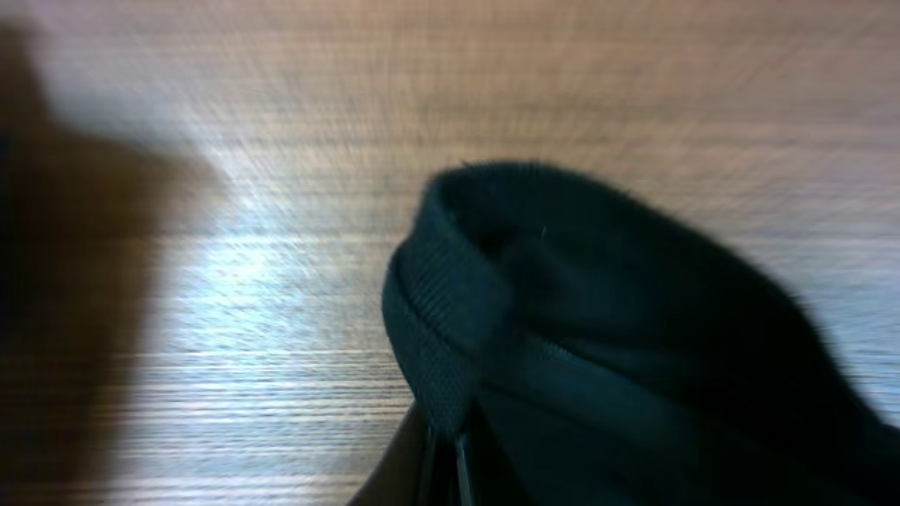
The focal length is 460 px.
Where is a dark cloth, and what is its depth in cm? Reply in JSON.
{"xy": [608, 352], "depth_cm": 12.3}
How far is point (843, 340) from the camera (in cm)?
12.7
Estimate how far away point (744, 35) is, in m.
0.134
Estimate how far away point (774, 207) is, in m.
0.130
